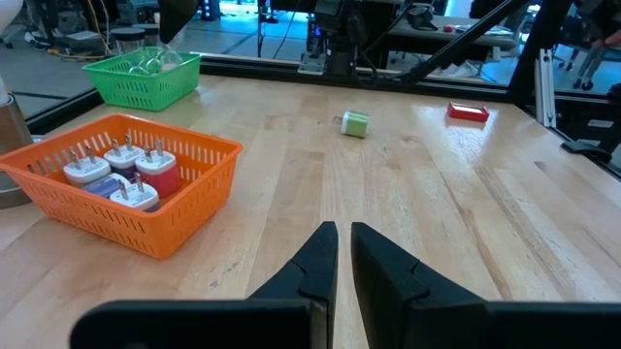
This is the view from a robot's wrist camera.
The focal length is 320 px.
distance camera to the spot at (26, 77) (cm) ... 279.0
the spot at (46, 77) depth from viewpoint (cm) ... 283.2
range to the spot at (80, 185) (cm) ... 25.8
depth margin the spot at (390, 149) over the spot at (327, 176) (cm) ... 6.6
front-most of the spot at (375, 74), the spot at (444, 220) ... spot at (444, 220)
distance the spot at (80, 185) to the spot at (26, 77) (cm) ... 358.8
